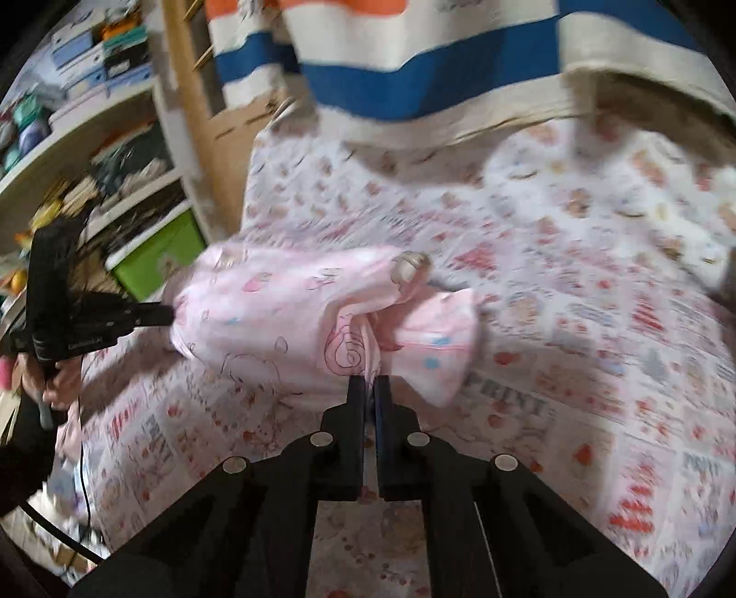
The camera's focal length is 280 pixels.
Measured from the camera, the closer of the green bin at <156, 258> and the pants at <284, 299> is the pants.
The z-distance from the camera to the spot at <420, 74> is 0.180 m.
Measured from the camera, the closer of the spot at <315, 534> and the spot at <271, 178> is the spot at <315, 534>.
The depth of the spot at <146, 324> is 0.199 m.
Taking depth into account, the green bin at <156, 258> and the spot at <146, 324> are 1.011 m apart.
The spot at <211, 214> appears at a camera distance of 1.110 m.
